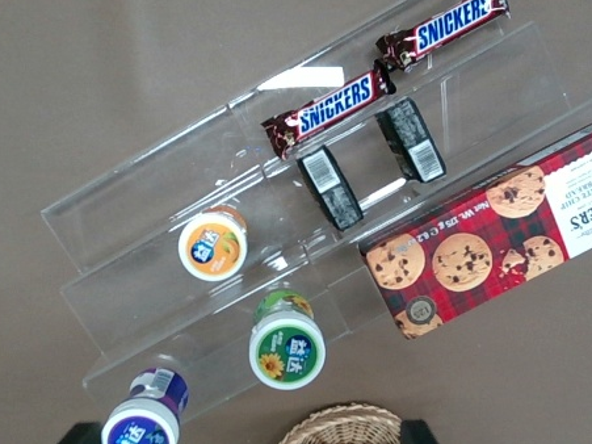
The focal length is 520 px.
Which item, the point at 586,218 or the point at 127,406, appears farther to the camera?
the point at 586,218

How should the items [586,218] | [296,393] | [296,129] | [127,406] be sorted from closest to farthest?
[127,406] < [586,218] < [296,129] < [296,393]

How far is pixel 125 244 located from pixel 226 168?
0.461 ft

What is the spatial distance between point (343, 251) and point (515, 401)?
28.6 cm

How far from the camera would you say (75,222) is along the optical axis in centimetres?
56.9

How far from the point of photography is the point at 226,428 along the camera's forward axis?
1.996 feet

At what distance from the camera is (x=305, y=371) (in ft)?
1.213

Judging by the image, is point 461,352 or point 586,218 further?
point 461,352

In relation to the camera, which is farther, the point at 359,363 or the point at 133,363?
the point at 359,363

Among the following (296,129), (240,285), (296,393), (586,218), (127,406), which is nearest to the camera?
(127,406)

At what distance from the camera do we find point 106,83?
55.7 cm

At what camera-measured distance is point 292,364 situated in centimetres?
36.9

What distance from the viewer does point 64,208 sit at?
0.565 m

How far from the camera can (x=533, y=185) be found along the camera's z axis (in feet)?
1.326

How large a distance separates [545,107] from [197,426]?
20.91 inches

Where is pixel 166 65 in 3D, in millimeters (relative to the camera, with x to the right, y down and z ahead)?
(-137, -165, 558)

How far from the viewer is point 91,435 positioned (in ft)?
0.422

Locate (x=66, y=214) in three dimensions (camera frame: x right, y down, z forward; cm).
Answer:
(-25.0, -0.8, 56.7)

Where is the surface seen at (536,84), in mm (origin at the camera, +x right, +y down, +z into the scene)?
(257, -146, 570)

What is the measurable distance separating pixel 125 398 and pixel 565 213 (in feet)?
1.211

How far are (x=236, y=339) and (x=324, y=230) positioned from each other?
0.151m

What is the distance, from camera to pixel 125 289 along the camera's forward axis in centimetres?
57.3

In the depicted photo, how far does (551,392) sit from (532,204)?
1.082ft
